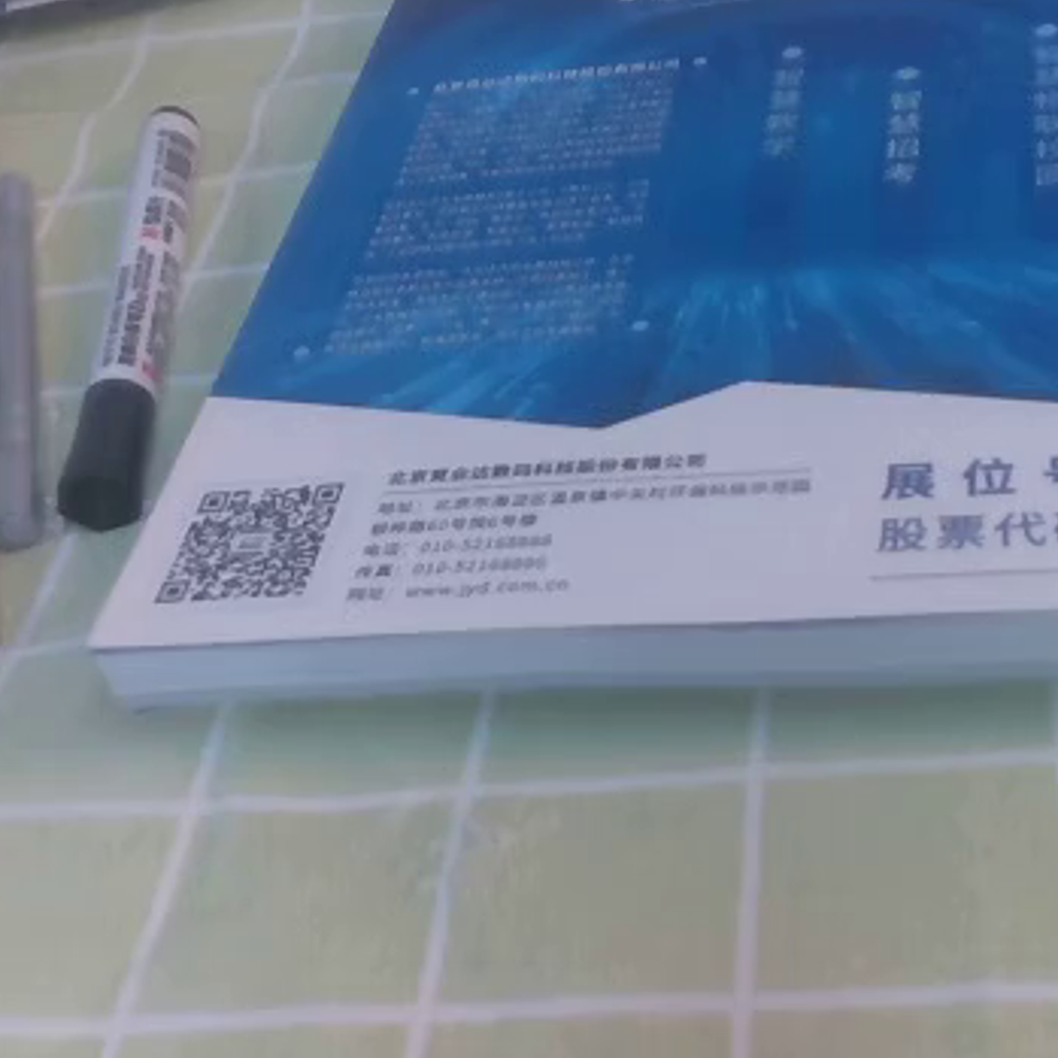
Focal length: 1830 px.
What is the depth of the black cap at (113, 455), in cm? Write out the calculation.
Real span ≈ 1.4 cm
Endpoints: (70, 449), (145, 460)
Span in pixels = √((145 - 70)² + (460 - 449)²) = 76 px
Depth = focal length · real span / span in pixels = 1830 · 1.4 / 76 = 33.7 cm
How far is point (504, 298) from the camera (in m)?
0.34
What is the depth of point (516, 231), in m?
0.35
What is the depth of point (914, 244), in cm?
32.5
